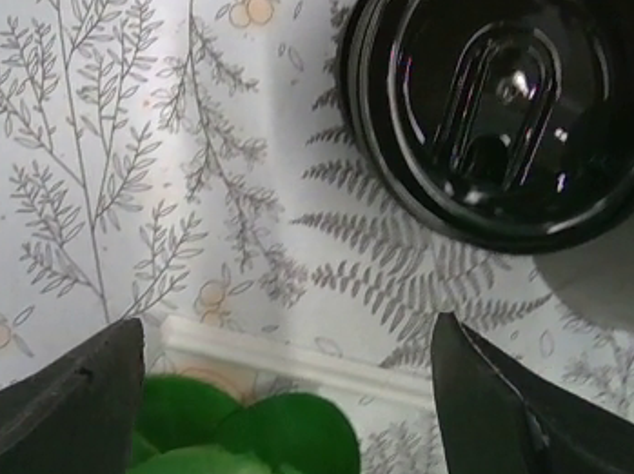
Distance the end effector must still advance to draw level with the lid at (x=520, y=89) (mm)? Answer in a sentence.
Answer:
To be level with the lid at (x=520, y=89), the gripper must still advance 79 mm.
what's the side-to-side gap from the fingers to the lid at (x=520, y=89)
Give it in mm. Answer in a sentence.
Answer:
The left/right gap between the gripper fingers and the lid at (x=520, y=89) measures 64 mm to the right.
